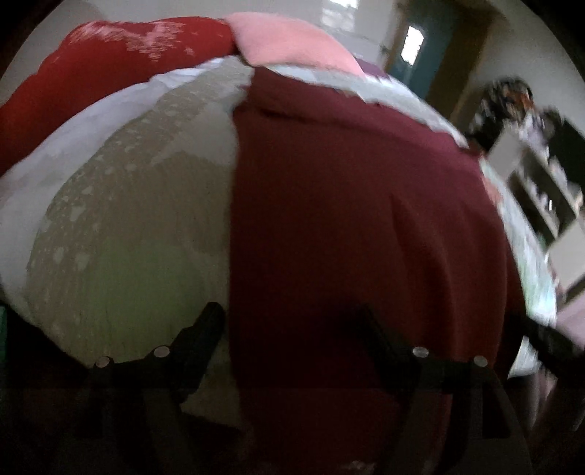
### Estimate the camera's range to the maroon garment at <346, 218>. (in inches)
about 6.0 in

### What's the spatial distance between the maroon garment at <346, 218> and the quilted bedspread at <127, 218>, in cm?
about 15.5 cm

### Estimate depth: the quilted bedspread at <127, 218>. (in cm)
about 12.7 cm

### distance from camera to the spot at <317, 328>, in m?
about 0.111 m

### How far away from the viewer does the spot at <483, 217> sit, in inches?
about 7.7 in

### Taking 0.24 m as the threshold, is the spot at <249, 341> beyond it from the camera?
no

